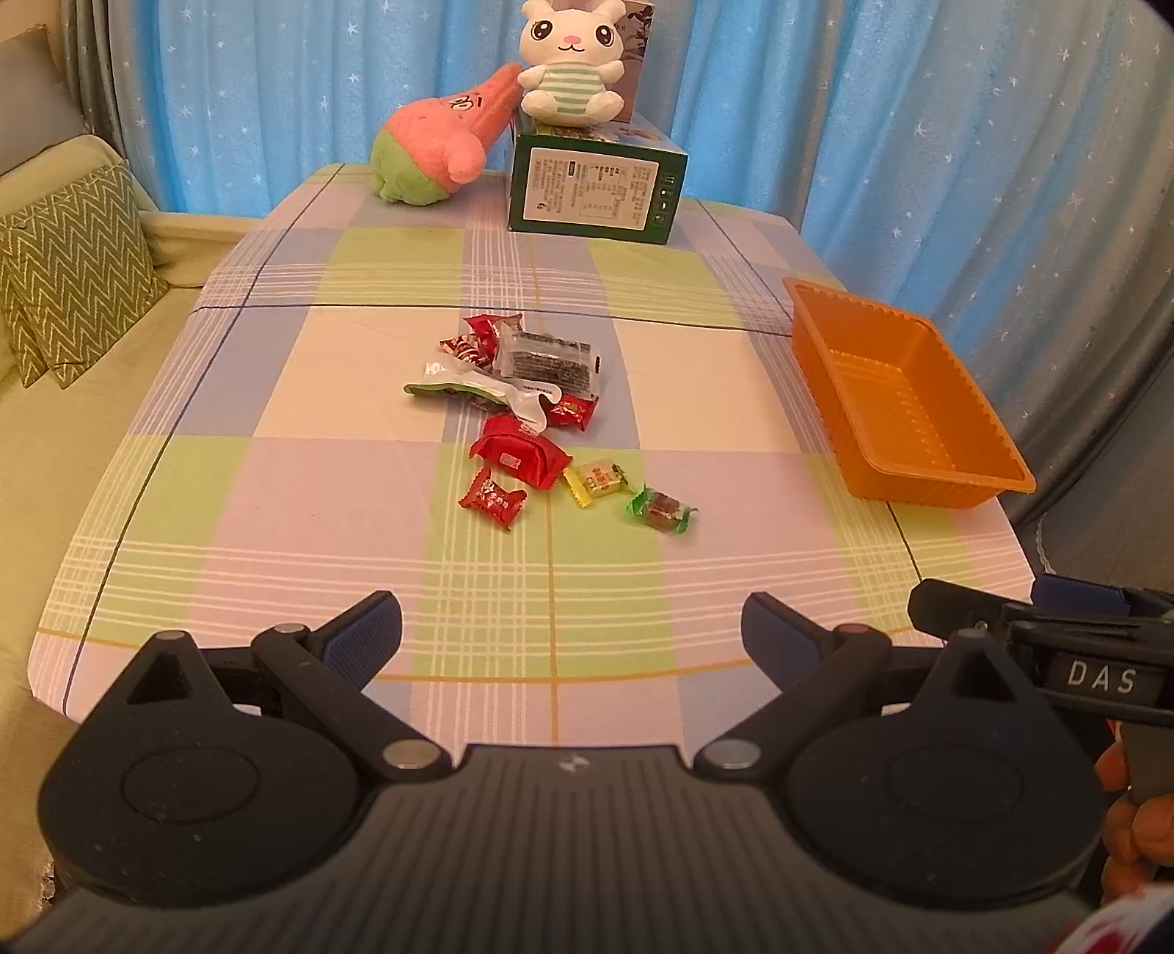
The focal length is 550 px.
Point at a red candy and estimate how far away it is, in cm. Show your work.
Position in the image: (507, 445)
Edge pixels: (482, 430), (559, 474)
Span in pixels = √((559 − 482)² + (474 − 430)²) = 89 px
Real span ≈ 6.1 cm
Distance from the camera = focal length × real span ÷ span in pixels = 550 × 6.1 ÷ 89 = 37.7 cm
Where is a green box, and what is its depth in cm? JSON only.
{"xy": [609, 180], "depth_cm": 59.4}
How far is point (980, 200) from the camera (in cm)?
75.5
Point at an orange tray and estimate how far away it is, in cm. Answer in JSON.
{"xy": [915, 432], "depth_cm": 49.7}
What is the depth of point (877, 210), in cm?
84.5
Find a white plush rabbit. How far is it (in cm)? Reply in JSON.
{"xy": [572, 51], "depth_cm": 50.5}
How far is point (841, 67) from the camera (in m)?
0.671
